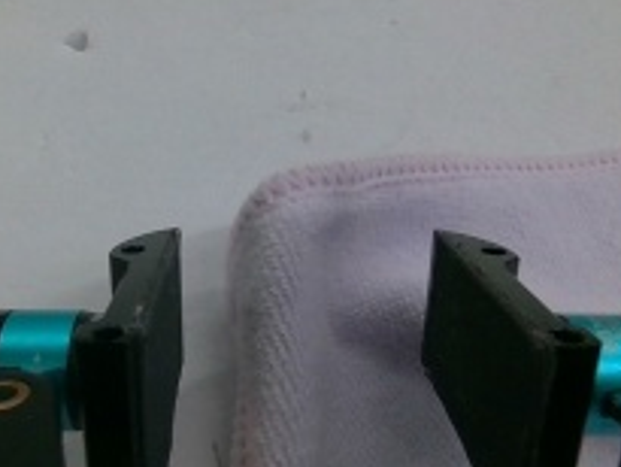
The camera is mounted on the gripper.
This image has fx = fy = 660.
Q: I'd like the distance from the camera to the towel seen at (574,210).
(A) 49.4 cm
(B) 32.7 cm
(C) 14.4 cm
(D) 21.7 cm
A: (C)
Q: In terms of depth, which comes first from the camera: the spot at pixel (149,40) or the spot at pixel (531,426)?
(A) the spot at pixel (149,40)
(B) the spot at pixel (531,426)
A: (B)
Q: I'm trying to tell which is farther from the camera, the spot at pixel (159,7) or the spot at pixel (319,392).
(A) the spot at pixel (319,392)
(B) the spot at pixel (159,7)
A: (B)
